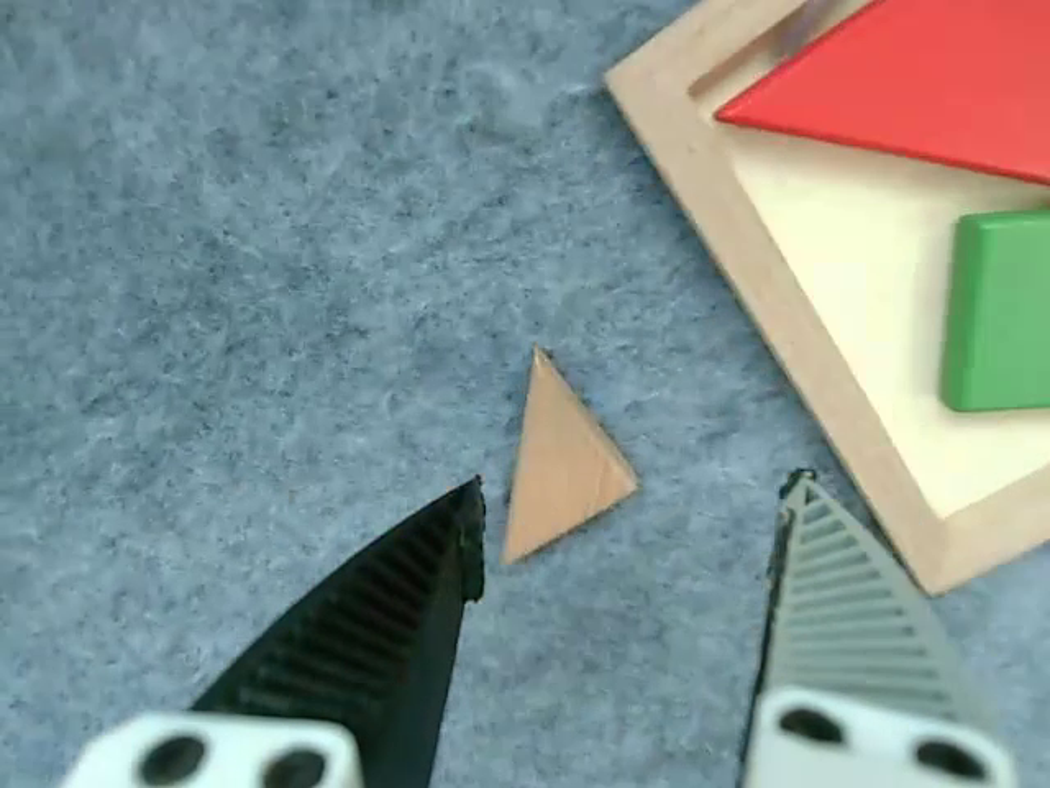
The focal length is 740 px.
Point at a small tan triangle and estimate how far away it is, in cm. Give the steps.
Location: (558, 462)
Opposite edges: (518, 454), (634, 472)
Size in pixels = √((634 − 518)² + (472 − 454)²) = 117 px
True size ≈ 2.4 cm
Distance = focal length × true size / size in pixels = 740 × 2.4 / 117 = 15.2 cm
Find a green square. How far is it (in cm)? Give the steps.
Location: (1001, 312)
Opposite edges: (995, 212), (995, 409)
Size in pixels = 409 − 212 = 197 px
True size ≈ 3.6 cm
Distance = focal length × true size / size in pixels = 740 × 3.6 / 197 = 13.5 cm
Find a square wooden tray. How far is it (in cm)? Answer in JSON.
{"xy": [737, 248], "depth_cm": 13.2}
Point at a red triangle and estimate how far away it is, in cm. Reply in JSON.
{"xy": [919, 82], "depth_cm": 12.0}
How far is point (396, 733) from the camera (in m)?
0.082
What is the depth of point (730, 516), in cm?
16.1
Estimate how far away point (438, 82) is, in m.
0.133
